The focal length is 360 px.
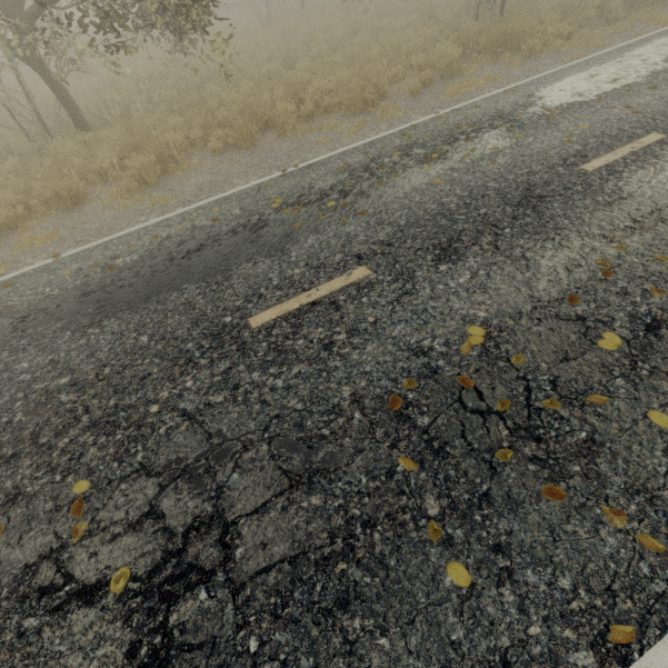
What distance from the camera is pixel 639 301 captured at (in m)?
3.39

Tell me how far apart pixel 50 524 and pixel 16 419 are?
4.39ft

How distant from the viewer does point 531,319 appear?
134 inches

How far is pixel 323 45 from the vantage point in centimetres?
1264

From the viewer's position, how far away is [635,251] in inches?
150

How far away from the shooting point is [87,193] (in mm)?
7766

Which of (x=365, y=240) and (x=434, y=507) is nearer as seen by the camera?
(x=434, y=507)

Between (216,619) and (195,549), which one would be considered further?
(195,549)

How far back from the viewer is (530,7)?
1266 cm

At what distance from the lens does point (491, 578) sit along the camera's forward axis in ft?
7.17

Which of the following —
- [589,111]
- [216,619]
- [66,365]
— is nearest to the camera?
[216,619]

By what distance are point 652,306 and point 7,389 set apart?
21.3 ft

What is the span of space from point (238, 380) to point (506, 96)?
26.7 feet

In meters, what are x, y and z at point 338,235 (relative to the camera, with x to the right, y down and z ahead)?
(0.06, -1.33, 4.79)

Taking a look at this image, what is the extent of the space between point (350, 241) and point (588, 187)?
3144 millimetres

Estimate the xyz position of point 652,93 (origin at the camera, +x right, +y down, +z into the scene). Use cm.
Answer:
(550, -414, 631)

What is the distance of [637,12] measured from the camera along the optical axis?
10370 mm

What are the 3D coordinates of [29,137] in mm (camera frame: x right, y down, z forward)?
(-8797, -5677, 10100)

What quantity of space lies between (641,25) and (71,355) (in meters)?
15.6

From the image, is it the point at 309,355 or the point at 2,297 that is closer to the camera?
the point at 309,355

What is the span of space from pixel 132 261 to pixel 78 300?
92cm

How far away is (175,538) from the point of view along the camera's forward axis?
2.53 m

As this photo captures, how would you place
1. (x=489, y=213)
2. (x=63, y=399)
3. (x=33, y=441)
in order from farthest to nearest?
(x=489, y=213), (x=63, y=399), (x=33, y=441)
